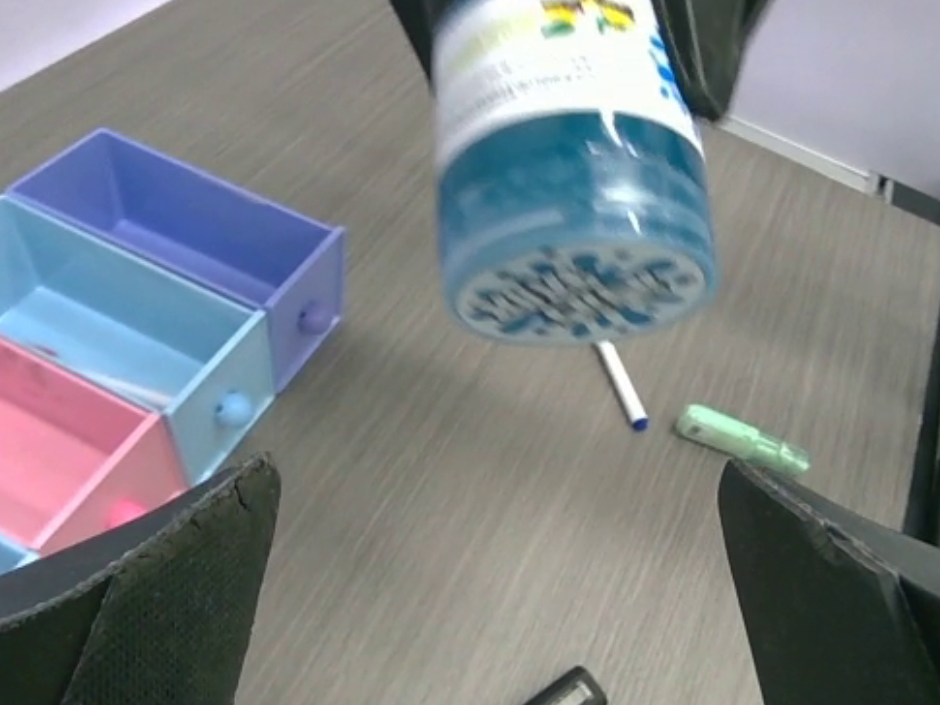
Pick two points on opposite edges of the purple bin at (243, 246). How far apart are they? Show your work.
Real span ≈ 18.3 cm
Edge pixels: (81, 142), (332, 327)
Apparent span = √((332 − 81)² + (327 − 142)²) = 312 px
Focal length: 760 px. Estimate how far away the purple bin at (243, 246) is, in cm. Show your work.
Distance = focal length × real span / apparent span = 760 × 18.3 / 312 = 44.6 cm
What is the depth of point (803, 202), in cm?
66.1
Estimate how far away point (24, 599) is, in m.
0.079
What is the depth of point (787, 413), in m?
0.514
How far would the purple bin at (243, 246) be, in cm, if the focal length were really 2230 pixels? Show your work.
Distance = focal length × real span / apparent span = 2230 × 18.3 / 312 = 130.8 cm
